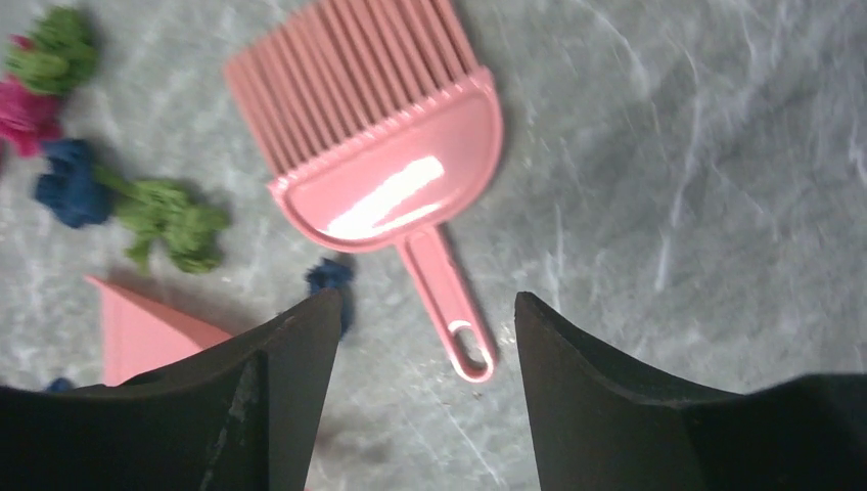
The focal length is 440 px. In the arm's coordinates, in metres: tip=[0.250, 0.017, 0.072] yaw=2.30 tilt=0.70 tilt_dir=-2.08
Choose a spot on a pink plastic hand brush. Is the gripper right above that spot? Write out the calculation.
Pink plastic hand brush: at (362, 86)
Spot straight below the gripper: (468, 254)
Offset right in the picture ≈ -0.050 m
Offset up in the picture ≈ 0.078 m
Picture right, in the arm's axes = (cos(yaw), sin(yaw)) = (cos(2.30), sin(2.30)) = (-0.666, 0.746)
Picture up, in the arm's axes = (-sin(yaw), cos(yaw)) = (-0.746, -0.666)
Move = offset right · picture right + offset up · picture up = -0.050 · (-0.666, 0.746) + 0.078 · (-0.746, -0.666) = (-0.025, -0.089) m
Target = tip + move = (0.250, 0.017) + (-0.025, -0.089) = (0.225, -0.072) m
Distance to move = √((-0.025)² + (-0.089)²) = 0.092 m
Lined up (within 0.02 m)? 0.092 ≥ 0.02, so no
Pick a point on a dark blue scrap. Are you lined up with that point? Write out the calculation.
Dark blue scrap: at (71, 191)
Spot straight below the gripper: (468, 254)
Offset right in the picture ≈ -0.204 m
Offset up in the picture ≈ 0.028 m
Picture right, in the arm's axes = (cos(yaw), sin(yaw)) = (cos(2.30), sin(2.30)) = (-0.666, 0.746)
Picture up, in the arm's axes = (-sin(yaw), cos(yaw)) = (-0.746, -0.666)
Move = offset right · picture right + offset up · picture up = -0.204 · (-0.666, 0.746) + 0.028 · (-0.746, -0.666) = (0.115, -0.171) m
Target = tip + move = (0.250, 0.017) + (0.115, -0.171) = (0.365, -0.154) m
Distance to move = √(0.115² + (-0.171)²) = 0.206 m
Lined up (within 0.02 m)? 0.206 ≥ 0.02, so no
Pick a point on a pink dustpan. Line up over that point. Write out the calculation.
Pink dustpan: at (151, 335)
Spot straight below the gripper: (468, 254)
Offset right in the picture ≈ -0.200 m
Offset up in the picture ≈ -0.064 m
Picture right, in the arm's axes = (cos(yaw), sin(yaw)) = (cos(2.30), sin(2.30)) = (-0.666, 0.746)
Picture up, in the arm's axes = (-sin(yaw), cos(yaw)) = (-0.746, -0.666)
Move = offset right · picture right + offset up · picture up = -0.200 · (-0.666, 0.746) + (-0.064) · (-0.746, -0.666) = (0.181, -0.107) m
Target = tip + move = (0.250, 0.017) + (0.181, -0.107) = (0.431, -0.090) m
Distance to move = √(0.181² + (-0.107)²) = 0.210 m
Lined up before the move (within 0.02 m)? 0.210 ≥ 0.02, so no
